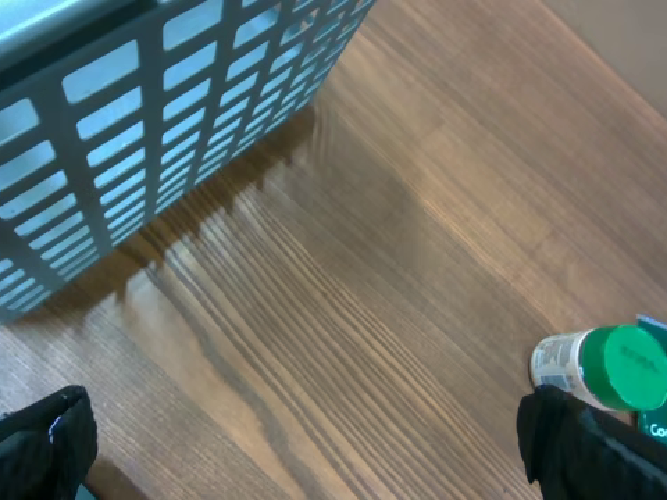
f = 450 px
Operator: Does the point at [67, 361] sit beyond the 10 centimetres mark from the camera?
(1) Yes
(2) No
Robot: 1
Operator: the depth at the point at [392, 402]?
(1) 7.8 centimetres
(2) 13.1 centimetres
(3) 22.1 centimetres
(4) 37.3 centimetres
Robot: 4
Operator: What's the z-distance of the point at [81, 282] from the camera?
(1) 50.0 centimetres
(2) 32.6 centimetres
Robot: 2
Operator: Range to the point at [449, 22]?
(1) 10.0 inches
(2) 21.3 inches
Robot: 2
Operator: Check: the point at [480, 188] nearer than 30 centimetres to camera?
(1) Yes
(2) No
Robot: 2
